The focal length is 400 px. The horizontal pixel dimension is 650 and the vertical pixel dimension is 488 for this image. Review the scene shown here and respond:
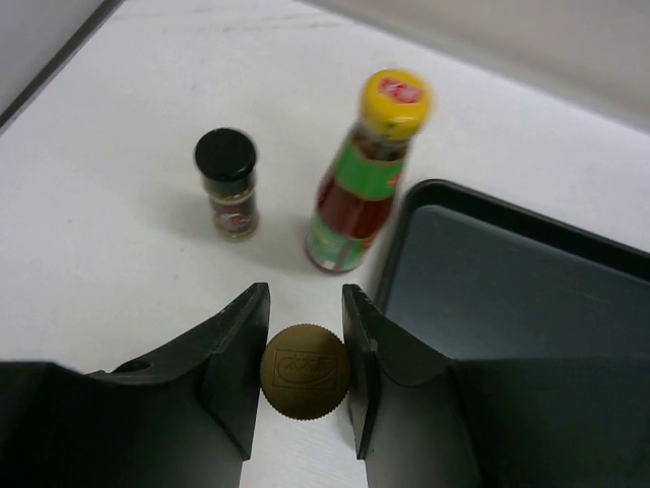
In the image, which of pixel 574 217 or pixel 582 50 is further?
pixel 582 50

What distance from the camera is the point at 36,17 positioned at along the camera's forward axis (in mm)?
413

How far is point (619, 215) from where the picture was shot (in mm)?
407

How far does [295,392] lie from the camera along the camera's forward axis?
10.7 cm

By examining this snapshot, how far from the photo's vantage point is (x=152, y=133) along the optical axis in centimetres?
37.6

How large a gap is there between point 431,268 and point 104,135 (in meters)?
0.33

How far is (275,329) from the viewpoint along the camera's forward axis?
322mm

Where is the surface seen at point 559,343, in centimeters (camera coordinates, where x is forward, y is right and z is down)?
(34.6, 21.3, 8.2)

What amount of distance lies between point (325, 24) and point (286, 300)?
33.2 centimetres

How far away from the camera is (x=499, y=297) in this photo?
35.5cm

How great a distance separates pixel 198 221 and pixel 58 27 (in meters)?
0.30

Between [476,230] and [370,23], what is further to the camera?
[370,23]

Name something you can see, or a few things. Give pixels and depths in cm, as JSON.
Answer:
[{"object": "brown-capped bottle", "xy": [306, 373], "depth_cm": 10.9}, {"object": "green yellow-capped bottle", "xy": [361, 183], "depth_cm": 21.9}, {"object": "desk", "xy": [123, 255], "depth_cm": 32.9}, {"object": "black tray", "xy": [528, 295], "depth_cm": 35.9}, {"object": "black-capped jar", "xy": [229, 183], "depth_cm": 25.5}]

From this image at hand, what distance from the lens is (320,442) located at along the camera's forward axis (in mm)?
295

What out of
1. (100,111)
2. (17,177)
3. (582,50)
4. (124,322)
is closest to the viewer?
(124,322)

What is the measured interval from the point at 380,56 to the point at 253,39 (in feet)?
0.47

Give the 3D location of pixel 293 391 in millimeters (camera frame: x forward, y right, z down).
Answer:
(107, -7, 39)

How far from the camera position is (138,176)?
358mm
